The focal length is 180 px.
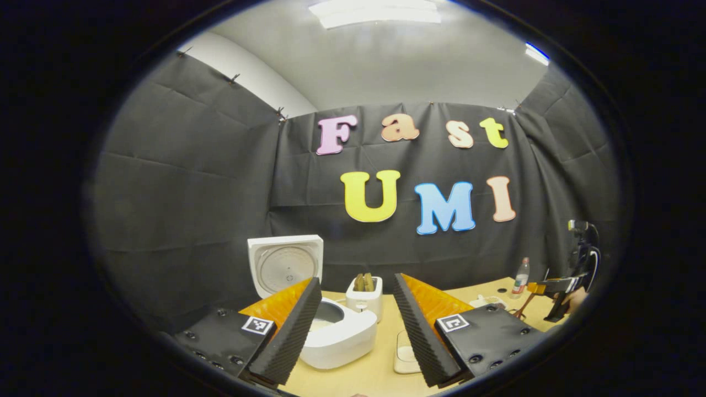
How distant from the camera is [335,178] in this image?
1134 mm

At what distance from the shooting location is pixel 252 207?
1043 mm

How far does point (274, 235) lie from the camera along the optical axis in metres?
1.160

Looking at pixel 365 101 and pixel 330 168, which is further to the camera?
pixel 365 101

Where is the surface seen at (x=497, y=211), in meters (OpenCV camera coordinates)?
(0.885, 0.074, 0.806)

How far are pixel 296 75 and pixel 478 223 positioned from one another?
10.717ft

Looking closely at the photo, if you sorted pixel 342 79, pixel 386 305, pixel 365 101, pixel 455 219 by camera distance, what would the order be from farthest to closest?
pixel 365 101
pixel 342 79
pixel 455 219
pixel 386 305

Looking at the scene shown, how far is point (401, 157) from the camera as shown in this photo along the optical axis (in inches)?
41.30

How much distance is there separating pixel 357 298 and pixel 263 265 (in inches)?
13.93

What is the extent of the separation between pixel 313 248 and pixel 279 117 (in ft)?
4.837

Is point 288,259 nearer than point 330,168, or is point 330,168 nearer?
point 288,259

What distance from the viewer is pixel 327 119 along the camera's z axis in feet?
4.197

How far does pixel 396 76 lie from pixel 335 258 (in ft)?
9.029

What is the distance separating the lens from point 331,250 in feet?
3.409

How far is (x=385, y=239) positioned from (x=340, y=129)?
93.0 cm

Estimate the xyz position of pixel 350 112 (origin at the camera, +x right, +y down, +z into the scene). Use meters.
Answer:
(-0.016, -0.800, 1.243)

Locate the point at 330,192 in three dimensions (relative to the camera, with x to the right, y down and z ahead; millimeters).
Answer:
(-144, -63, 1124)

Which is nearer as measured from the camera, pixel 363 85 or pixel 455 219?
pixel 455 219

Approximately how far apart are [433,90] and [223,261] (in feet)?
10.877

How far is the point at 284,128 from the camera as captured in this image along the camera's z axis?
1.382 meters

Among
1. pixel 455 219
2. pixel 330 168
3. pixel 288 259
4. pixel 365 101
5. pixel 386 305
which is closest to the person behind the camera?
pixel 288 259

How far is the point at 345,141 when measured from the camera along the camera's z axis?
46.58 inches

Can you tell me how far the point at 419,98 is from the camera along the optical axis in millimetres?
2325
